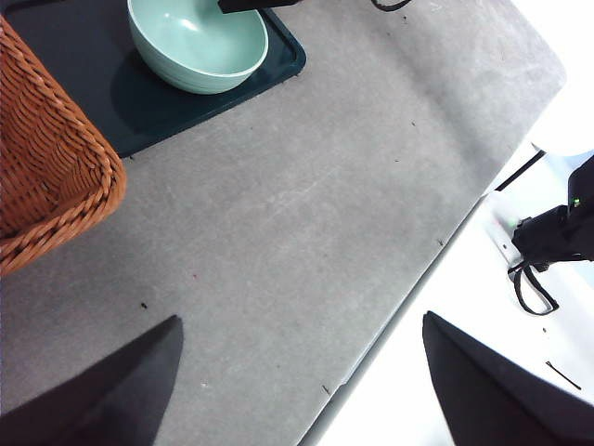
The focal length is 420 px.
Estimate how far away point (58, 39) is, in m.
0.356
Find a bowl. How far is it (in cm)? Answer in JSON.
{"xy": [202, 50], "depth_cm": 42.1}
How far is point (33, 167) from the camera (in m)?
0.298
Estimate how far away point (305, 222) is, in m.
0.403
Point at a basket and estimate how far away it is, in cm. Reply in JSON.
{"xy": [62, 176], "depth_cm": 29.2}
